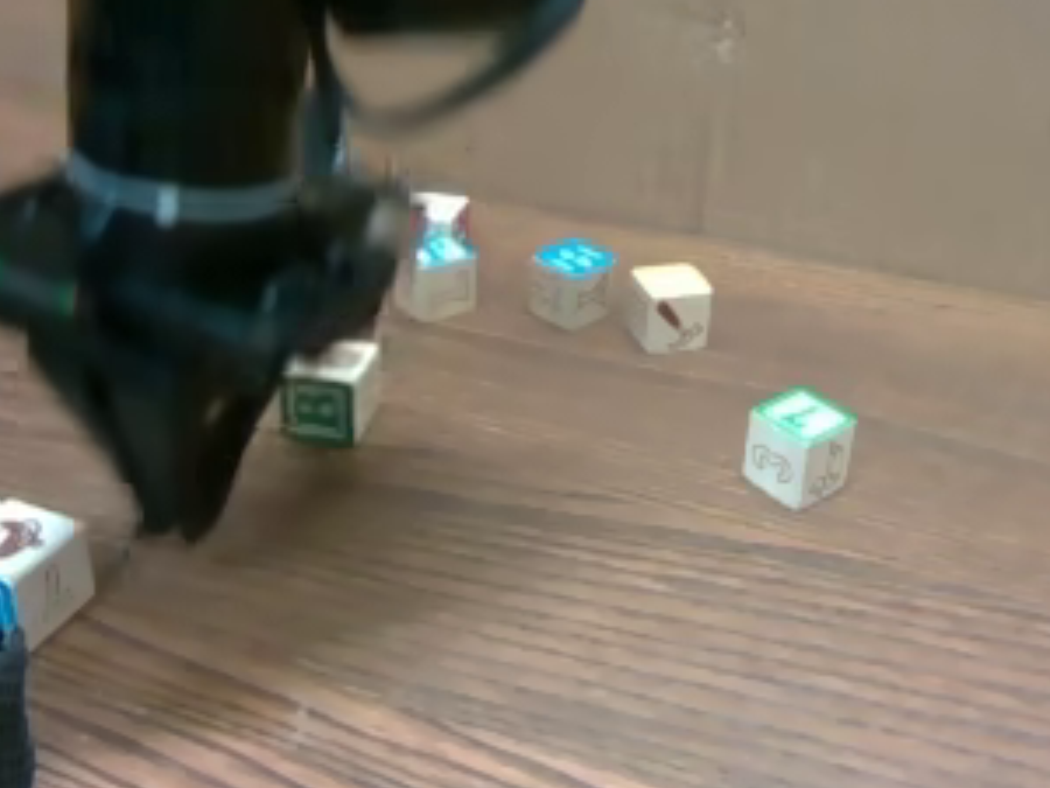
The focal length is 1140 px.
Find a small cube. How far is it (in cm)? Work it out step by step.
Position in the image: (799, 429)
Opposite edges: (784, 507), (810, 394)
Apparent span = sqrt((810 - 784)**2 + (507 - 394)**2) = 116 px
Actual span ~ 4.3 cm
Depth = focal length * actual span / apparent span = 1140 * 4.3 / 116 = 42.3 cm
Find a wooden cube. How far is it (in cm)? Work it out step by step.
Position in the image: (568, 285)
Opposite edges: (572, 239), (572, 327)
Apparent span = 327 - 239 = 88 px
Actual span ~ 4.2 cm
Depth = focal length * actual span / apparent span = 1140 * 4.2 / 88 = 54.4 cm
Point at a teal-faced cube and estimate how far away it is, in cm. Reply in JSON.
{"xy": [341, 418], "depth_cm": 43.8}
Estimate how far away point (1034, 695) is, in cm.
34.8
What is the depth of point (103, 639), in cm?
34.4
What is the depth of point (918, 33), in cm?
57.7
